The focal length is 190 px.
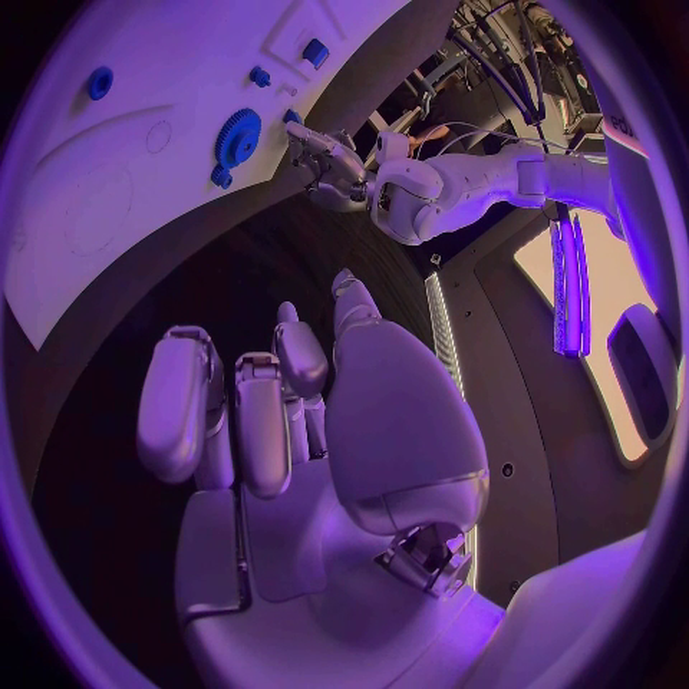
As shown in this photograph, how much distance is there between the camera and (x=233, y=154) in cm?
15.2

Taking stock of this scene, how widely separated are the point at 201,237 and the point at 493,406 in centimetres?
201.7

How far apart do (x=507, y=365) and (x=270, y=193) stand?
2054 mm

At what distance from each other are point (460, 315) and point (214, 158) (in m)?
2.600

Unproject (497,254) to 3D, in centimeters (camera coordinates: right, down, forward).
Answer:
(213.6, -97.1, 199.0)

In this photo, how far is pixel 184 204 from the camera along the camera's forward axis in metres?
0.155

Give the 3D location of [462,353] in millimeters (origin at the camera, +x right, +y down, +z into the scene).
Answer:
(1361, 85, 1877)

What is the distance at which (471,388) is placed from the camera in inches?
63.48

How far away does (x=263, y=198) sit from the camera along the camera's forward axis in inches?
14.18

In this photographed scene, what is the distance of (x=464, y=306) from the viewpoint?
214.8 centimetres

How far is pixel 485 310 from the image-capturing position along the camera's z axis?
1.846 metres

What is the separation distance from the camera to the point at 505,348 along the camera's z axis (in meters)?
1.473

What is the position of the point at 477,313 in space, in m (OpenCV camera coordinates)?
(1.633, -0.291, 1.939)

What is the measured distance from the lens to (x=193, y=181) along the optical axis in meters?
0.144

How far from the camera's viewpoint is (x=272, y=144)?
222mm

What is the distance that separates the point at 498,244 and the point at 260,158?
3.093m
